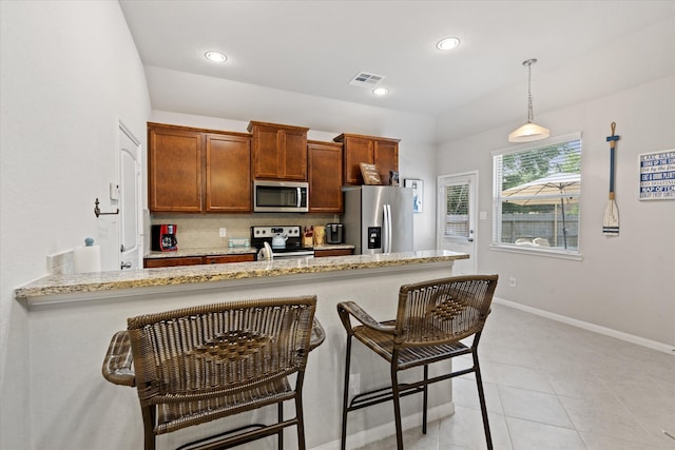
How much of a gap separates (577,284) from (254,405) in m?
4.09

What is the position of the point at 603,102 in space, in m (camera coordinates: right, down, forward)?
(2.96, -1.36, 3.33)

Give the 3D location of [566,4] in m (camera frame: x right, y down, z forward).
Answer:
(1.83, -1.75, 2.38)

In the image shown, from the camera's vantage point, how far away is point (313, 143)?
432 cm

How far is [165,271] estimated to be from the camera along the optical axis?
132 cm

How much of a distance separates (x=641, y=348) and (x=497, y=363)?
5.24ft

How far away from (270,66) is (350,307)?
9.82 ft

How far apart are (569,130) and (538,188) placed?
78cm

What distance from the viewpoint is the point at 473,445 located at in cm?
174

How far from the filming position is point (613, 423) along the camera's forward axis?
1.92 metres

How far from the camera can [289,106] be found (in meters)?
4.13

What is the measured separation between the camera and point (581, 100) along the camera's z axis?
11.4 ft

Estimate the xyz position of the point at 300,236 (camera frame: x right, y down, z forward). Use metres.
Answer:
(-0.56, 0.17, 4.47)

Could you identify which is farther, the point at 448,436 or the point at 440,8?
the point at 440,8

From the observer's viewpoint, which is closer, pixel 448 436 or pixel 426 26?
pixel 448 436

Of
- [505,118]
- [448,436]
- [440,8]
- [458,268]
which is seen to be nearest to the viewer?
[448,436]

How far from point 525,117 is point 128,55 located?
4578mm

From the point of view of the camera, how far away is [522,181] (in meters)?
4.27

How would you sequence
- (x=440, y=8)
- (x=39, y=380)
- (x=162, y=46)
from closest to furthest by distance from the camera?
1. (x=39, y=380)
2. (x=440, y=8)
3. (x=162, y=46)

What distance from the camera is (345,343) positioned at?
5.47 feet

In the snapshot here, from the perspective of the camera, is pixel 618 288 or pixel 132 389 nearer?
pixel 132 389

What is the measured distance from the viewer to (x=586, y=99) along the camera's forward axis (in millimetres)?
3441

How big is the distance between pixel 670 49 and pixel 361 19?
2740mm
